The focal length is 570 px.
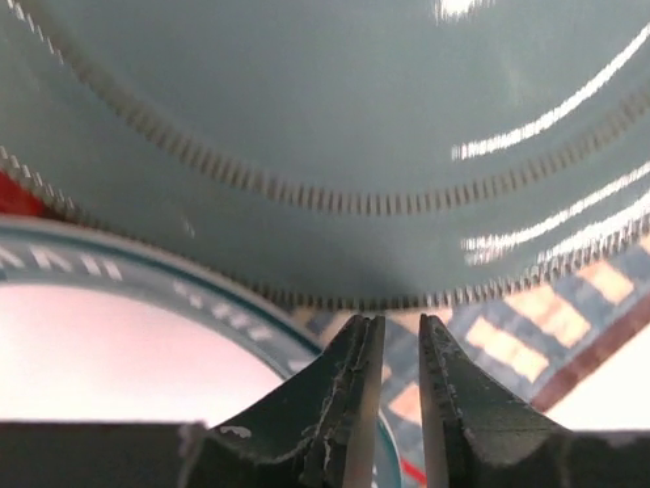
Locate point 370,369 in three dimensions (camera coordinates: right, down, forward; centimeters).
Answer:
(0.9, 2.4, 10.7)

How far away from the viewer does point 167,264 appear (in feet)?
0.484

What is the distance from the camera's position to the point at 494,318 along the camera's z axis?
0.173 m

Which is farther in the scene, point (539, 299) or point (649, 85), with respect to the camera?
point (539, 299)

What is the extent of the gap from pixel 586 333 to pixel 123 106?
0.480 feet

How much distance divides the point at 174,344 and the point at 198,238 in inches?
1.64

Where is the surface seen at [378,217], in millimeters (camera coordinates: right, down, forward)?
(14, -7, 146)

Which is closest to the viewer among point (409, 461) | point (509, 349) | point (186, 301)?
point (186, 301)

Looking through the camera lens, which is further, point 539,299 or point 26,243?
point 539,299

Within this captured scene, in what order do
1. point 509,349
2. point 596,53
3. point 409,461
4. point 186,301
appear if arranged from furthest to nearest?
point 409,461 > point 509,349 > point 186,301 > point 596,53

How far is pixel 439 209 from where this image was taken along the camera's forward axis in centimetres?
14.5

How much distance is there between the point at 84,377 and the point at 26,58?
98 mm

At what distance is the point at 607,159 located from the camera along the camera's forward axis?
0.442 feet

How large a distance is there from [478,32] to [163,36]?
71 millimetres

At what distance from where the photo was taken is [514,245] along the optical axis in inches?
5.67

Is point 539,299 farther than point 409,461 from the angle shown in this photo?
No

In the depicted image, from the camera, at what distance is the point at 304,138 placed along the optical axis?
142mm

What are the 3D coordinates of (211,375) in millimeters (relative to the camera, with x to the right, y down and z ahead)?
(-34, 40, 178)

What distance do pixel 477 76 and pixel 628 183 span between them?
47mm

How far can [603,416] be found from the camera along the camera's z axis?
7.73 inches

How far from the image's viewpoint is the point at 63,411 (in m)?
0.195

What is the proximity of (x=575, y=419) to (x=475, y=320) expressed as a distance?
64mm

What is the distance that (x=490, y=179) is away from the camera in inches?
5.57
